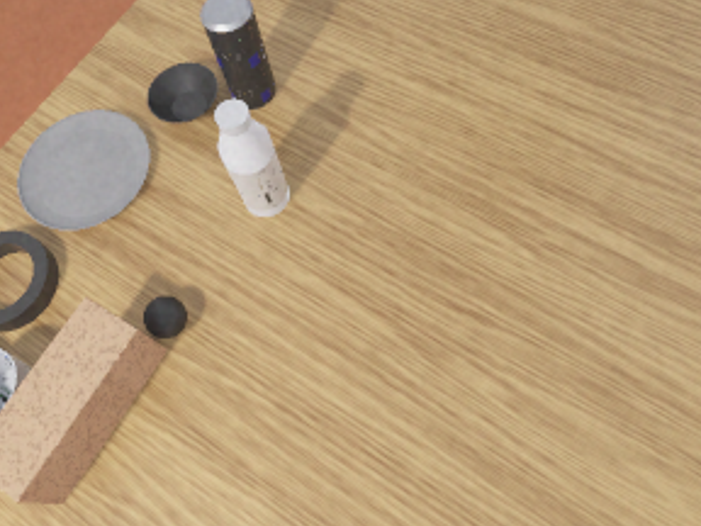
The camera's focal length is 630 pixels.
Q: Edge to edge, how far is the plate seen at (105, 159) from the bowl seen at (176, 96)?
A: 25 mm
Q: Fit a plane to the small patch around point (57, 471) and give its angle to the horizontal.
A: 90 deg
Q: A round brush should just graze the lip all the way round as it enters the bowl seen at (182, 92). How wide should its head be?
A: 81 mm
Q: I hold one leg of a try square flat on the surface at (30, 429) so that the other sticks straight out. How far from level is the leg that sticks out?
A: 90 deg
